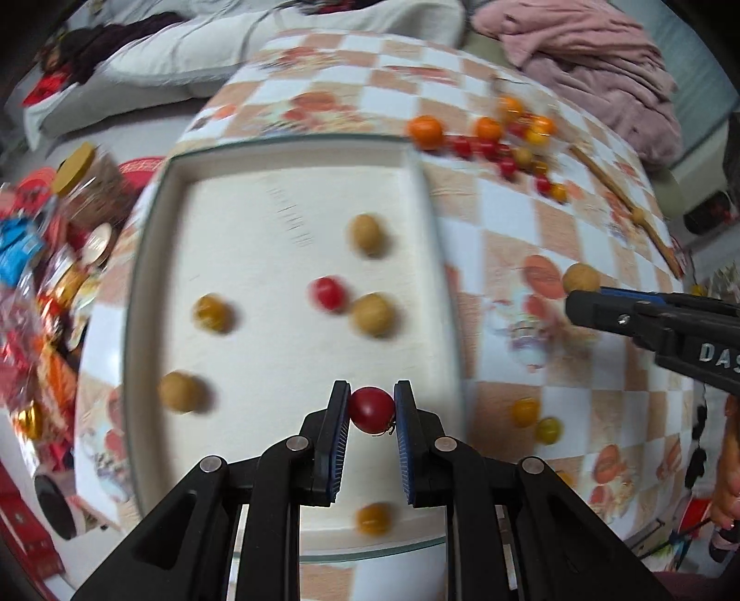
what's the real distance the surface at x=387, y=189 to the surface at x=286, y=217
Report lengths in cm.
It's about 8.5 cm.
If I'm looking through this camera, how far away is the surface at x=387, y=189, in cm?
Roughly 21.9 cm.
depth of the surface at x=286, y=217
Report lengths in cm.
The surface at x=286, y=217 sits about 19.9 cm away.
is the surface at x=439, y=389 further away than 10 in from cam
no
